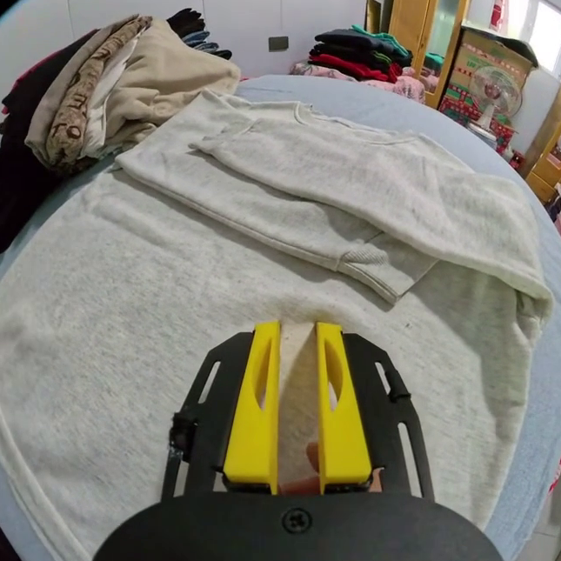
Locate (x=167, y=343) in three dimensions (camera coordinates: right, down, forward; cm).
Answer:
(-10.4, 5.3, 20.2)

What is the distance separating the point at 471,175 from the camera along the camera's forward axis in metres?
0.323

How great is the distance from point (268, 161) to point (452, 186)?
11.24 inches

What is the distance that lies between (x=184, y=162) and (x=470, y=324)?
46.2cm

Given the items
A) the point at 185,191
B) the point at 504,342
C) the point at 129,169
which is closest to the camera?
the point at 504,342

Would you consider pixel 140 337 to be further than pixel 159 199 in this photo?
No

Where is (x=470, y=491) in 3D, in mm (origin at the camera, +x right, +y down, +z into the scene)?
(160, 166, 107)

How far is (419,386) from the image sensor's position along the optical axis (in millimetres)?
168

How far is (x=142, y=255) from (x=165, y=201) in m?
0.101

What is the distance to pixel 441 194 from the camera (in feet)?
1.019

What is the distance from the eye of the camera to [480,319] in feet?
0.649

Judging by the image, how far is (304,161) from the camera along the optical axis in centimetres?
35.2

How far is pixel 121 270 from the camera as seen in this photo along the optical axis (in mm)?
259

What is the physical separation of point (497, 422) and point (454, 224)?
0.238 m

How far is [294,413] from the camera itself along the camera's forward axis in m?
0.164

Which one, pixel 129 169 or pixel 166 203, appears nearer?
pixel 166 203

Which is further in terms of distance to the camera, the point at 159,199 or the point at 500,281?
the point at 159,199

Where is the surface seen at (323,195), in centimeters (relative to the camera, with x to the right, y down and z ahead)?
(4.9, -10.1, 27.6)

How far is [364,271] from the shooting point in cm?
22.0

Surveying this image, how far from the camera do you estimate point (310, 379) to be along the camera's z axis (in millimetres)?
178

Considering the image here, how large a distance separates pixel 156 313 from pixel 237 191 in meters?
0.186

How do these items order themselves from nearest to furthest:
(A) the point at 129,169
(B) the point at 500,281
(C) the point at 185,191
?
(B) the point at 500,281, (C) the point at 185,191, (A) the point at 129,169

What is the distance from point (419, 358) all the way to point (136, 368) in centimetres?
25.7
